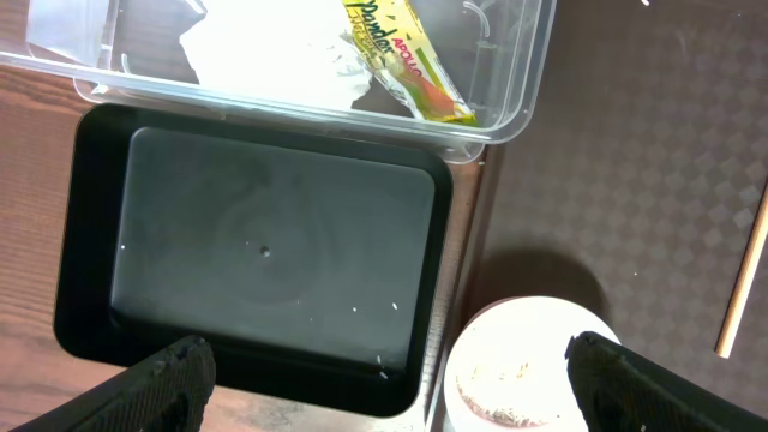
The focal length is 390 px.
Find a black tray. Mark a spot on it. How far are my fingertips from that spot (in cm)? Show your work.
Where the fingertips would meet: at (382, 354), depth ≈ 9.5 cm
Black tray: at (255, 235), depth ≈ 31.0 cm
Ahead = object depth − fingertip depth = 31.0 − 9.5 = 21.5 cm
Right of the fingertips ≈ -10.4 cm
Down from the fingertips ≈ -1.9 cm
Distance = √(ahead² + right² + down²) = √(21.5² + (-10.4)² + (-1.9)²) = 24.0 cm
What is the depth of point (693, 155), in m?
0.28
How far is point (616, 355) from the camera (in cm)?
7.7
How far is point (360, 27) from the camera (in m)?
0.27
